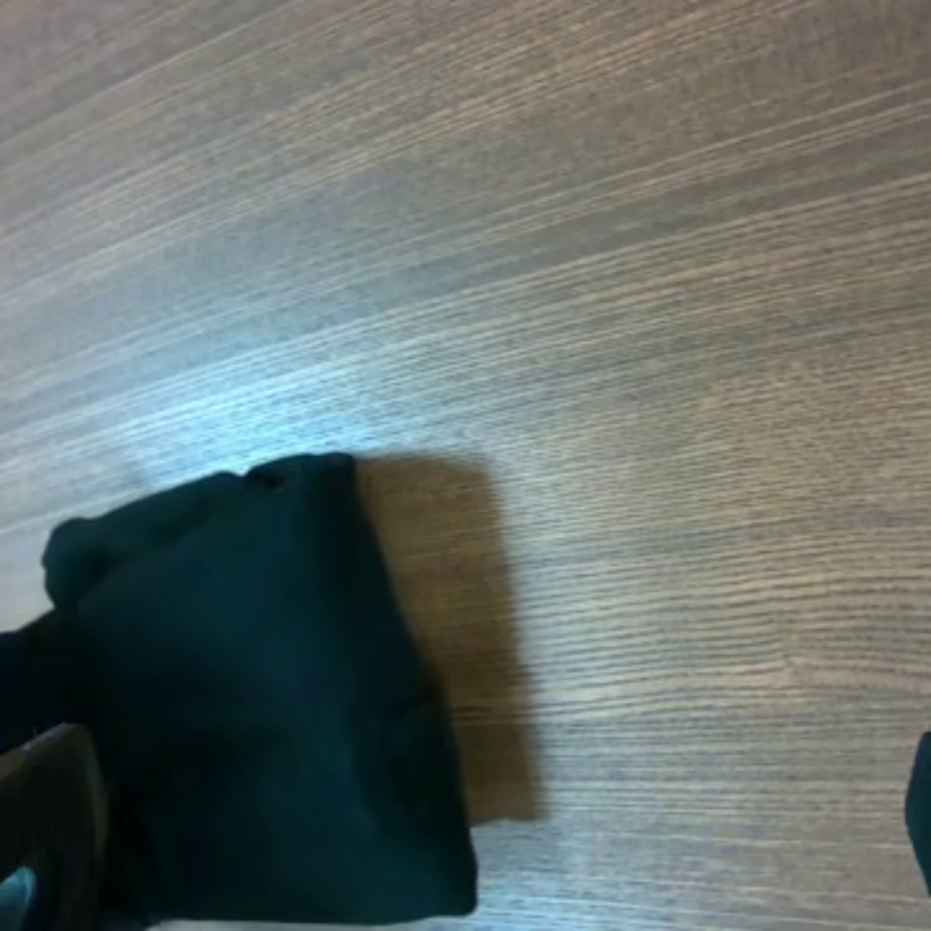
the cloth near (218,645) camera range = 27.5 cm
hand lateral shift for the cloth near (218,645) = left by 10.2 cm
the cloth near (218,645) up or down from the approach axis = down
